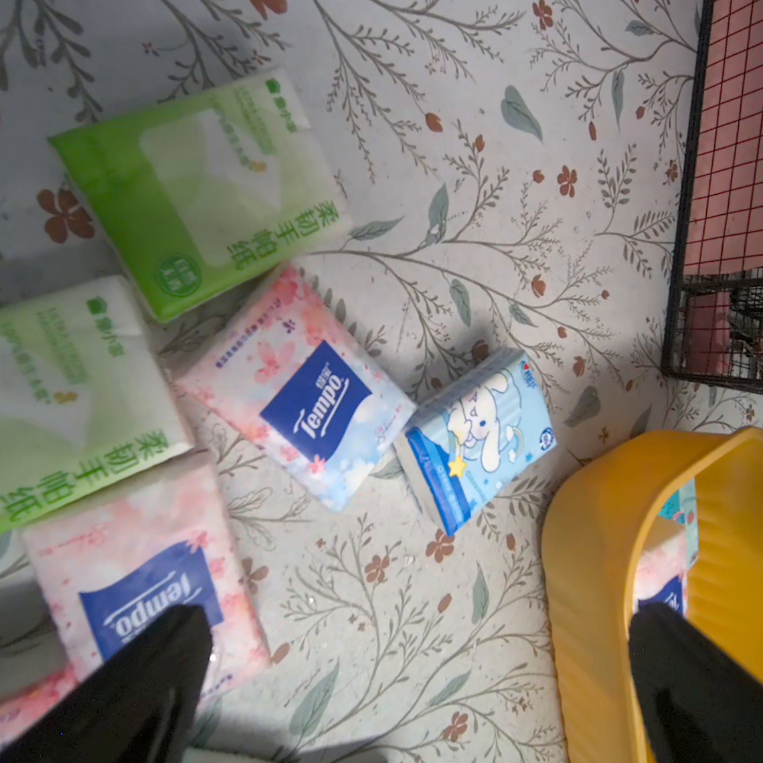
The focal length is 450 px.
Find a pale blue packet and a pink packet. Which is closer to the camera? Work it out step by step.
Pale blue packet: pixel (476, 434), depth ≈ 19.8 cm
Pink packet: pixel (138, 551), depth ≈ 13.3 cm
Depths: 13.3 < 19.8
Closer: pink packet
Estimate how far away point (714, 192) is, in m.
0.299
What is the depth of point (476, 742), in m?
0.248
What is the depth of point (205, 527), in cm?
14.2
